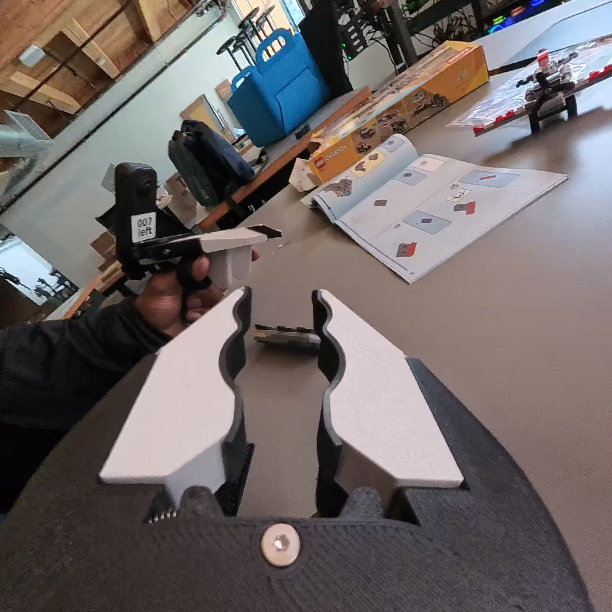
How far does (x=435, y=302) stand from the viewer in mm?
227

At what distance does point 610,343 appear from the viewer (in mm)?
152

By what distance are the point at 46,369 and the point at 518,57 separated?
72.2cm

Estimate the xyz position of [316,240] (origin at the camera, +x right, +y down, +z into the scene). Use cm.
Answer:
(1.0, -8.2, 41.9)

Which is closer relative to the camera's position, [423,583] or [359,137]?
[423,583]

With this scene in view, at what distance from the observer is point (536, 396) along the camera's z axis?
151 mm

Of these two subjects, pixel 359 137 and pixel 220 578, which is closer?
pixel 220 578

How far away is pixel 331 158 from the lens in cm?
55.3

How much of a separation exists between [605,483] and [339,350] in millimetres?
107

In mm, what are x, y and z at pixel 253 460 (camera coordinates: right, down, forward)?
(-36, 102, 209)

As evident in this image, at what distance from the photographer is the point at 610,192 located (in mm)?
217

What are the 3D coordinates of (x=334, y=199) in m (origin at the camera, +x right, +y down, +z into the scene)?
(0.032, -0.132, 0.416)

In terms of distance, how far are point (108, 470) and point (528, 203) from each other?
0.292 m

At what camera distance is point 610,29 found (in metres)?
0.383

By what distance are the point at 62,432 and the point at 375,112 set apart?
61.0 centimetres

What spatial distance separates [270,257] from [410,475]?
0.422 m

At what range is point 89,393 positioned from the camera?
0.363m

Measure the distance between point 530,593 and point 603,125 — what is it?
0.337 meters

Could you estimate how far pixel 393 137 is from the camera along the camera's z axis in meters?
0.421

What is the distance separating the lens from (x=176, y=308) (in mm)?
360
